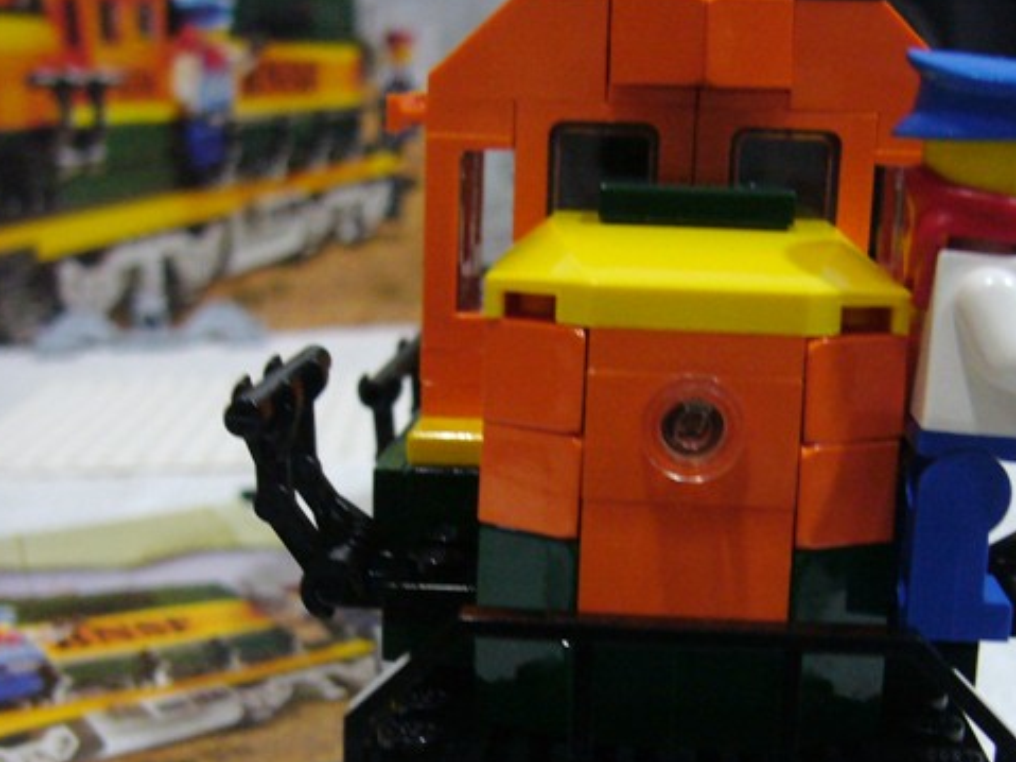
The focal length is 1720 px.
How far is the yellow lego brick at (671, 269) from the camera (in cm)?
14.0
